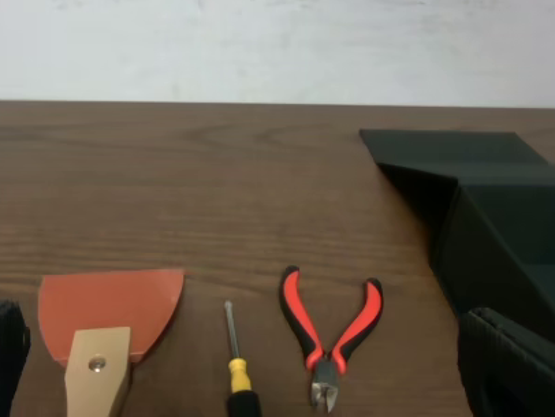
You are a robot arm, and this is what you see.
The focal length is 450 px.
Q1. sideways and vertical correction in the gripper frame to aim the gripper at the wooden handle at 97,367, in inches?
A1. The sideways and vertical offset from the gripper's axis to the wooden handle at 97,367 is 3.4 in to the left and 5.6 in down.

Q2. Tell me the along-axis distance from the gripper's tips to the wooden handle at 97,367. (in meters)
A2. Only counting the approach direction, the wooden handle at 97,367 is forward of the fingertip plane by 0.110 m.

